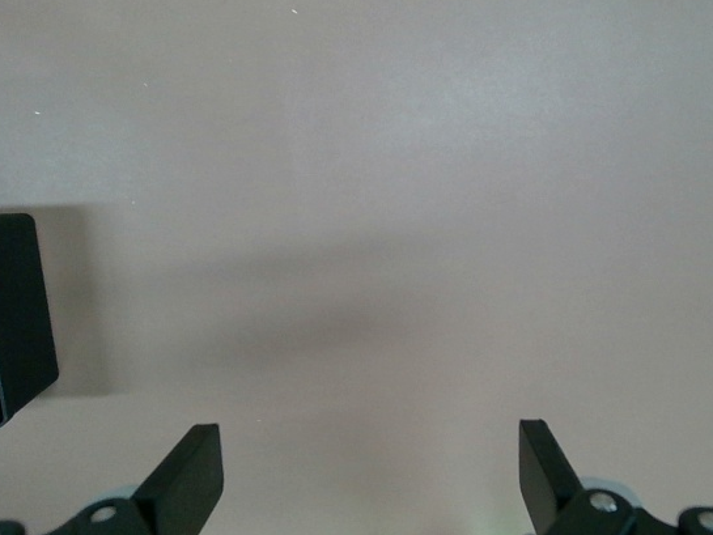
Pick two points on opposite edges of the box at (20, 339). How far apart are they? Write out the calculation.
Physical span ≈ 22.9 cm
Edges: (20, 213), (20, 408)
Span in the image = 408 - 213 = 195 px
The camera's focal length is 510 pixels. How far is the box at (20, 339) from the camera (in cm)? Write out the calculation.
Depth = focal length · physical span / span in the image = 510 · 22.9 / 195 = 59.9 cm
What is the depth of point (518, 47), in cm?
58.3
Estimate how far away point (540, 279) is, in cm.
63.1
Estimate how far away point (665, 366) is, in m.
0.648
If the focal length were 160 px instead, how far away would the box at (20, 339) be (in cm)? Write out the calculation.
Depth = focal length · physical span / span in the image = 160 · 22.9 / 195 = 18.8 cm
